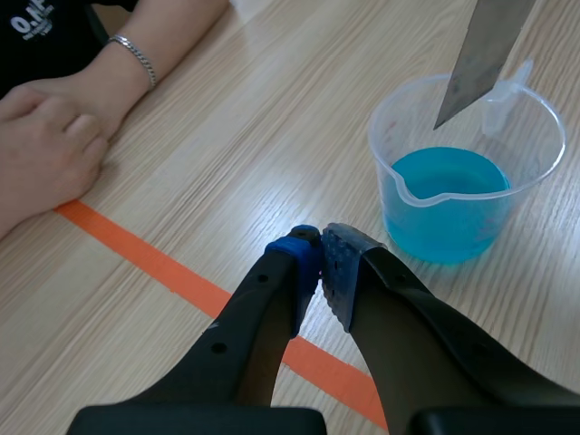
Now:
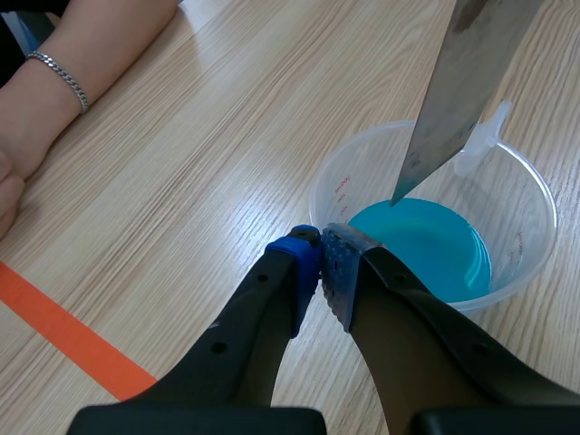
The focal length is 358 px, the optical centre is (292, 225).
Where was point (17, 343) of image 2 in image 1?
[110, 267]
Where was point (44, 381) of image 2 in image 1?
[135, 294]
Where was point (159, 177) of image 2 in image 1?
[221, 140]
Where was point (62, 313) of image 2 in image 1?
[144, 245]
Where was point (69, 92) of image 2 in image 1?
[142, 71]
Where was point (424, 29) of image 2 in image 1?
[455, 17]
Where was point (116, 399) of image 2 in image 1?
[195, 307]
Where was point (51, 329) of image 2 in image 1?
[136, 257]
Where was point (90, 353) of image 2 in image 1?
[171, 274]
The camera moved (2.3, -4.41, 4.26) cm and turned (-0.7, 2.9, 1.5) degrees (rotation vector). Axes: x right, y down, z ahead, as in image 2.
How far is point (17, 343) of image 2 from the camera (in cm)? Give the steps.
Match in image 1: (110, 267)
Lens distortion: small
With the camera's turn undone = (110, 267) rotated by (0.7, -2.9, -1.5) degrees = (88, 269)
Disparity in y = 269 - 343 = -74 px
Pixels from centre = 269 - 225 = 44 px
Depth = (focal length × move down - pixels from centre × move ahead) / disparity = (358 × (-4.41) - 44 × 4.26) / (-74) = (-1578.78 - 187.44) / (-74) = -1766.22 / (-74) = 23.9 cm
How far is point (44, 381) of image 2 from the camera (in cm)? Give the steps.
Match in image 1: (135, 294)
Lens distortion: small
With the camera's turn undone = (135, 294) rotated by (0.7, -2.9, -1.5) degrees = (115, 295)
Disparity in y = 295 - 381 = -86 px
Pixels from centre = 295 - 225 = 70 px
Depth = (focal length × move down - pixels from centre × move ahead) / disparity = (358 × (-4.41) - 70 × 4.26) / (-86) = (-1578.78 - 298.2) / (-86) = -1876.98 / (-86) = 21.8 cm
